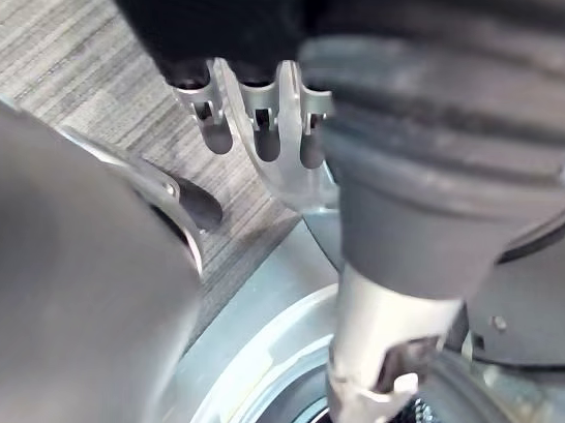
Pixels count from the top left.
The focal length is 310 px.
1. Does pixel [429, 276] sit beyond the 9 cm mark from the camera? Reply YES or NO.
NO.
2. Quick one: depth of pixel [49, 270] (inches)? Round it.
Close to 5 in.
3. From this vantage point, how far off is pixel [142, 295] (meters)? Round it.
Roughly 0.16 m from the viewpoint.
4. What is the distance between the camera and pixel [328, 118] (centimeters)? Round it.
7 cm or so.
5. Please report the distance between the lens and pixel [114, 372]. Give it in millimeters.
137 mm.
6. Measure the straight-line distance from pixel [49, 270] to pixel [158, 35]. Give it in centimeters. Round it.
Straight line: 10 cm.
